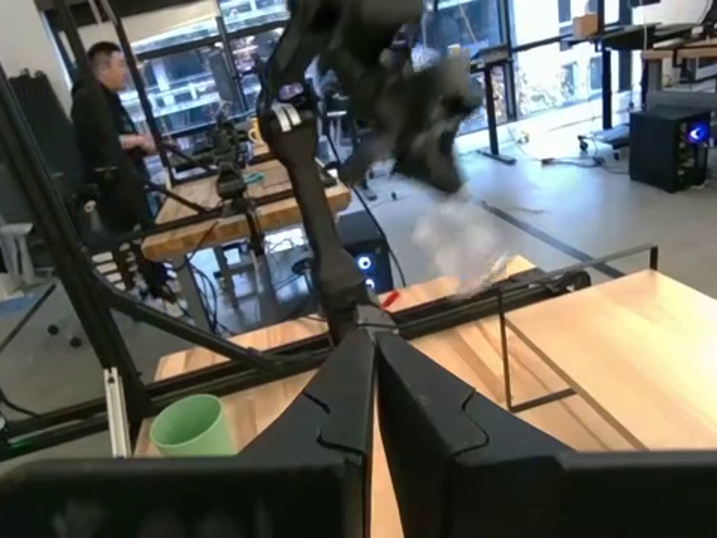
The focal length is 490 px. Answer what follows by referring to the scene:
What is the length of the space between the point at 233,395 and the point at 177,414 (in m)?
0.209

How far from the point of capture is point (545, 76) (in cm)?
479.3

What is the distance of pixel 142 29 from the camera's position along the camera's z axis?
442.4 cm

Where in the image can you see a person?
[106, 111]

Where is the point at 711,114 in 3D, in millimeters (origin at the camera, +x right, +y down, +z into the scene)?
(2337, -1024, 3303)

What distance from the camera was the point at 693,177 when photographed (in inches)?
129.00

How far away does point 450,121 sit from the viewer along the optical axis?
0.467 metres

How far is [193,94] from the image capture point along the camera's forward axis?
4472mm

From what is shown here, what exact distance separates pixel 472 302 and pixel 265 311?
1.791m

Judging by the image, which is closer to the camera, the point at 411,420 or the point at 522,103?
the point at 411,420

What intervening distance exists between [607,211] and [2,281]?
471.3 centimetres

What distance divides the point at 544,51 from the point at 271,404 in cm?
496.2

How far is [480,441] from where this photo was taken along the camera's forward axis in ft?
0.206

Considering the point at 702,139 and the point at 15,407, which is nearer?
the point at 15,407

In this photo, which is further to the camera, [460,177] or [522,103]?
[522,103]

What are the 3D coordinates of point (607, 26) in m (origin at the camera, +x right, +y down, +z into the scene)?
(2.037, -1.990, 4.056)

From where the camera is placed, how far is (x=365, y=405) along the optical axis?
0.071 m

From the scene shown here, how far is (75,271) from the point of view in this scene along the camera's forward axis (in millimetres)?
668
